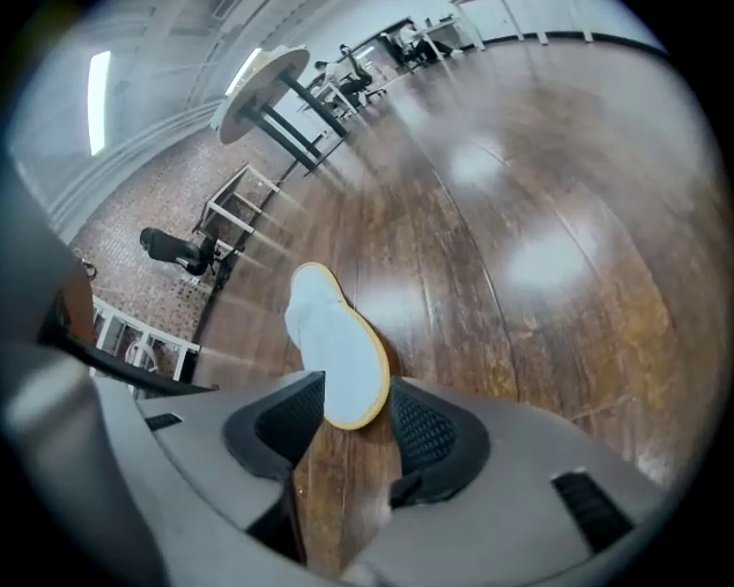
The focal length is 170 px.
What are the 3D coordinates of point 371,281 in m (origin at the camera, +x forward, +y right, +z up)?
(0.270, 0.007, 0.019)

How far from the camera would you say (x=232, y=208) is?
114.30 inches

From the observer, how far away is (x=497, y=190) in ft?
0.630

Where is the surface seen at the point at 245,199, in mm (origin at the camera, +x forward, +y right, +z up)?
(3182, -2730, 2118)

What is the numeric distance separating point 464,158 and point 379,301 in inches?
12.13

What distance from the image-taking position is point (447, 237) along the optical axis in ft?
0.709

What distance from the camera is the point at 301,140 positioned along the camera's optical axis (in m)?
1.355

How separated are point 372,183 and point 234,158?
5.399m

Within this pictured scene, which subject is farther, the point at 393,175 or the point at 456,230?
the point at 393,175

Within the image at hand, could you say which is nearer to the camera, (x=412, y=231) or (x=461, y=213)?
(x=461, y=213)

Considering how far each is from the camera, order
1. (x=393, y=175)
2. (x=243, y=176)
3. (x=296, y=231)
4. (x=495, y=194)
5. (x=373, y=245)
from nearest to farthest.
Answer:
(x=495, y=194) < (x=373, y=245) < (x=393, y=175) < (x=296, y=231) < (x=243, y=176)

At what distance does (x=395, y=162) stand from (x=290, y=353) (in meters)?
0.537

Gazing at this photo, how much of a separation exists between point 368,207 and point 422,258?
224mm

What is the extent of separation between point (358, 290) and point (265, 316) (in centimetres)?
39.0

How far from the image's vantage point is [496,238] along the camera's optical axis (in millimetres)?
173

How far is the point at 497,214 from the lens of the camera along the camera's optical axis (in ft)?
0.596

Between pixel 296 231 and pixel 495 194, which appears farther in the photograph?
pixel 296 231

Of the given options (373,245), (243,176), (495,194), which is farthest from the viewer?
(243,176)

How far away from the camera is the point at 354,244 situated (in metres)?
0.348

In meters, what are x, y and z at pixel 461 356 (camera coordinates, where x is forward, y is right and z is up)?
(0.151, 0.091, -0.060)

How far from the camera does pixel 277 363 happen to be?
355 mm

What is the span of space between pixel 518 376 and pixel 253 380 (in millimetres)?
552

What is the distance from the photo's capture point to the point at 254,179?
3.552 m
